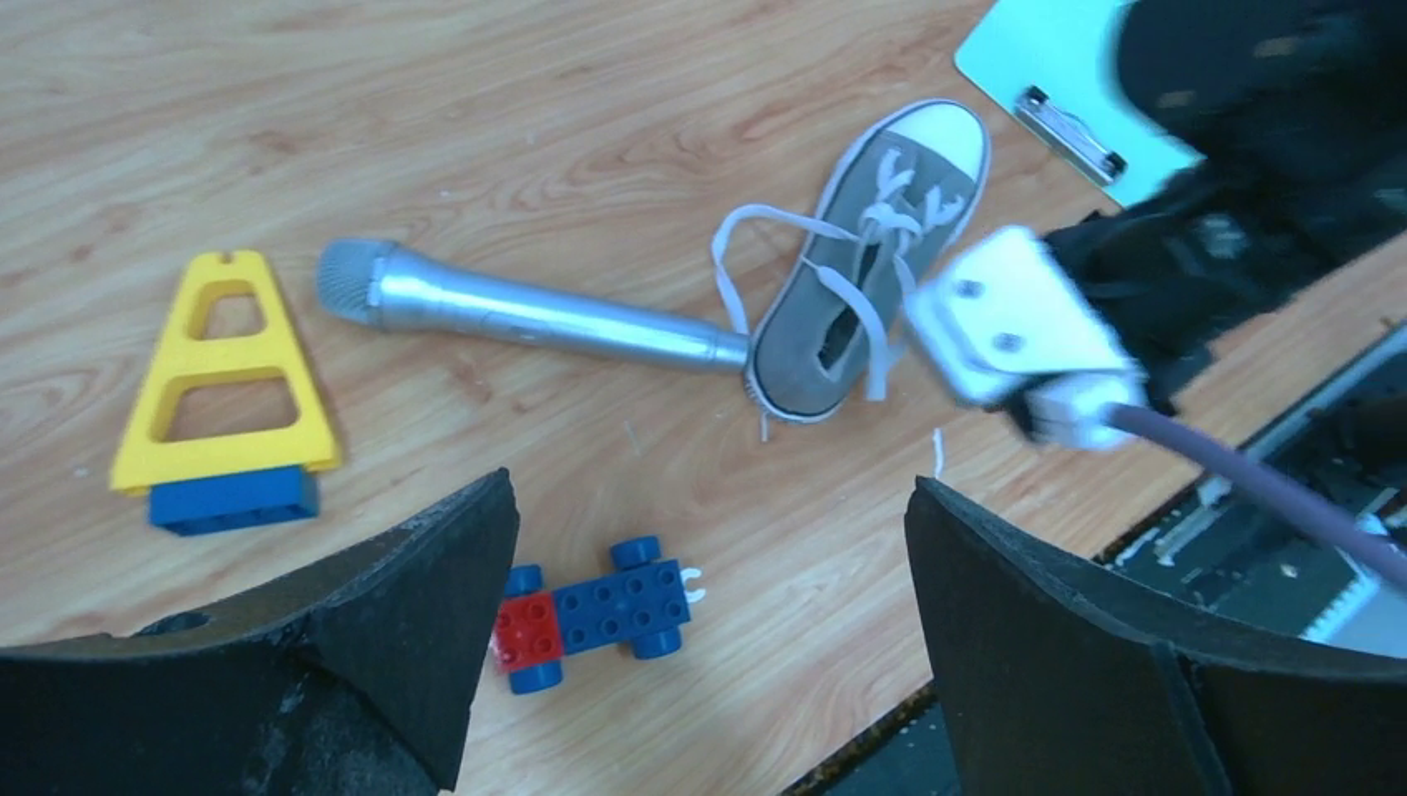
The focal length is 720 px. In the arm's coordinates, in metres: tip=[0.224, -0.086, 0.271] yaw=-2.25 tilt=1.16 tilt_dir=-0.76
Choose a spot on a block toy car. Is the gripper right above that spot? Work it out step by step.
Block toy car: pixel (589, 611)
Going straight down, the gripper lands at: (622, 555)
Error right in the image ≈ -0.017 m
Error up in the image ≈ -0.029 m
Image right, in the arm's axes = (cos(yaw), sin(yaw)) = (cos(-2.25), sin(-2.25)) = (-0.628, -0.778)
Image up, in the arm's axes = (-sin(yaw), cos(yaw)) = (0.778, -0.628)
Move = error right * image right + error up * image up = -0.017 * (-0.628, -0.778) + (-0.029) * (0.778, -0.628) = (-0.012, 0.031) m
New position = tip + move = (0.224, -0.086) + (-0.012, 0.031) = (0.212, -0.055) m
Length of the move = sqrt((-0.012)^2 + 0.031^2) = 0.033 m
Lined up (within 0.02 m)? 0.033 >= 0.02, so no
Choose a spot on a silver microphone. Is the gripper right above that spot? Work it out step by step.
Silver microphone: pixel (531, 317)
Going straight down, the gripper lands at: (622, 555)
Error right in the image ≈ -0.056 m
Error up in the image ≈ 0.124 m
Image right, in the arm's axes = (cos(yaw), sin(yaw)) = (cos(-2.25), sin(-2.25)) = (-0.628, -0.778)
Image up, in the arm's axes = (-sin(yaw), cos(yaw)) = (0.778, -0.628)
Move = error right * image right + error up * image up = -0.056 * (-0.628, -0.778) + 0.124 * (0.778, -0.628) = (0.132, -0.034) m
New position = tip + move = (0.224, -0.086) + (0.132, -0.034) = (0.356, -0.120) m
Length of the move = sqrt(0.132^2 + (-0.034)^2) = 0.136 m
Lined up (within 0.02 m)? 0.136 >= 0.02, so no
